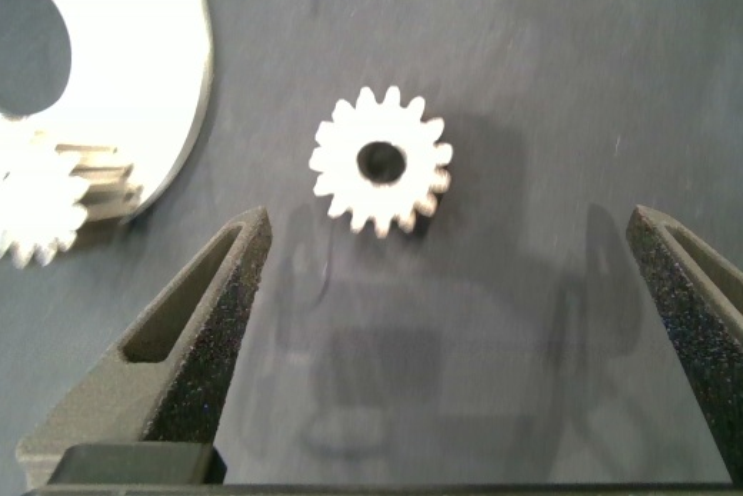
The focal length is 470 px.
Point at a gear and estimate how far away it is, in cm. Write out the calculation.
Location: (379, 157)
Opposite edges: (320, 127), (436, 192)
Span in pixels = √((436 - 320)² + (192 - 127)²) = 133 px
Actual span ≈ 3.9 cm
Depth = focal length · actual span / span in pixels = 470 · 3.9 / 133 = 13.8 cm
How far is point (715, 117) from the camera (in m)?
0.150
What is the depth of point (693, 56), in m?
0.147
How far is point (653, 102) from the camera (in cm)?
15.1
